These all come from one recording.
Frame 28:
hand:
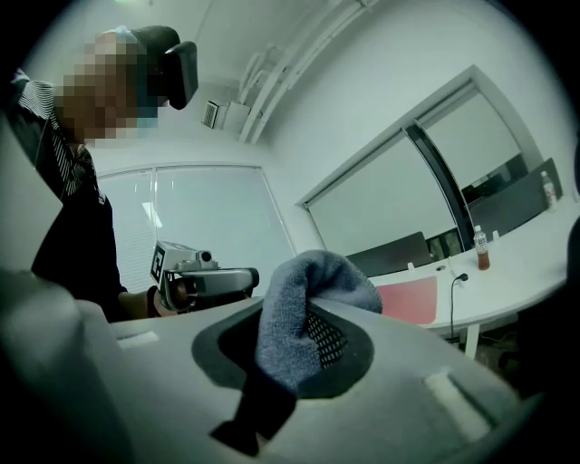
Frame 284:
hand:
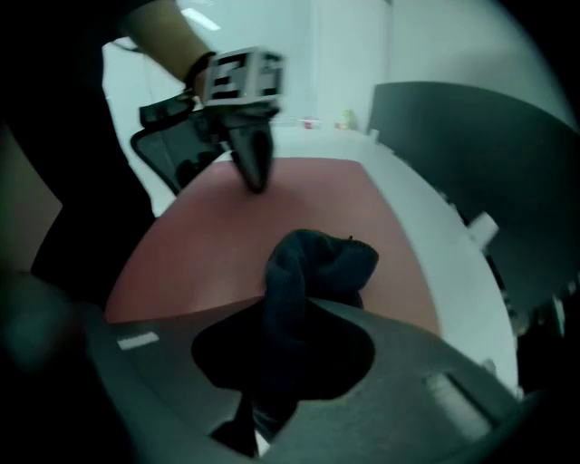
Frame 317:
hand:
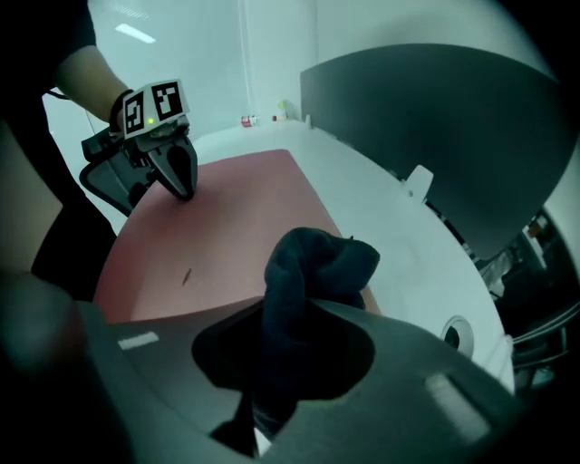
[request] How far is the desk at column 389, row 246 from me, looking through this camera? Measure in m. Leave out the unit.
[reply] 0.145
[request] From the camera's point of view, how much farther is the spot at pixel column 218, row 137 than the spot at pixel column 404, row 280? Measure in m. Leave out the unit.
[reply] 0.443
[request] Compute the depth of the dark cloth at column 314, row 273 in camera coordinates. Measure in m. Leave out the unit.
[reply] 0.104
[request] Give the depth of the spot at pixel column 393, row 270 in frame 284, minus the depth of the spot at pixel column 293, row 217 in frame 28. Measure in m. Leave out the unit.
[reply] -1.458
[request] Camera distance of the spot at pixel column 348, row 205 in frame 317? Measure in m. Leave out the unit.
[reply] 0.191
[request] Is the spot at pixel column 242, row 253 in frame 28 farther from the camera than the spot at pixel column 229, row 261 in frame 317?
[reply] Yes.
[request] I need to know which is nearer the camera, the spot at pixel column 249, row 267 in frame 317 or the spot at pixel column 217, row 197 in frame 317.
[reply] spot at pixel column 249, row 267 in frame 317
